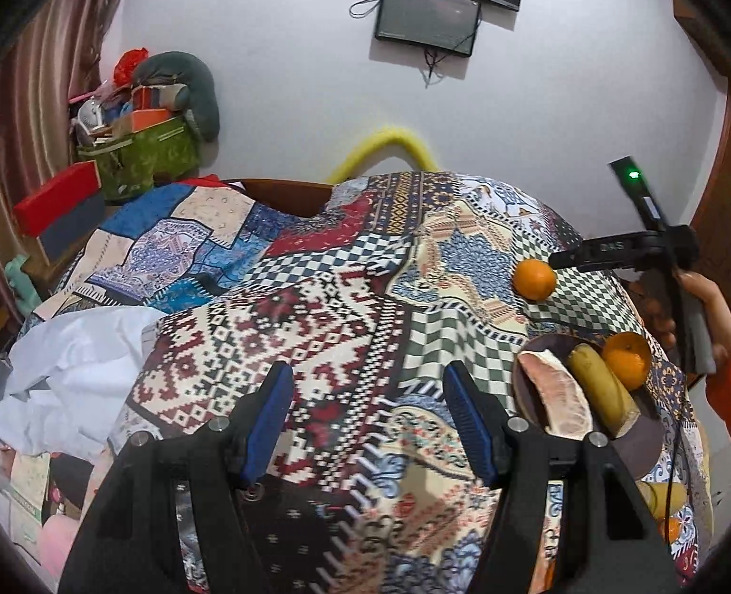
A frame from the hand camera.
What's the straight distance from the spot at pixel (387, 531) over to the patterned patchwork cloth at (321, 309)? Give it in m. 0.171
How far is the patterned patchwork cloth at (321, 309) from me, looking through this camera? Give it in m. 0.237
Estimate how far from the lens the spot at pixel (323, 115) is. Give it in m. 1.110
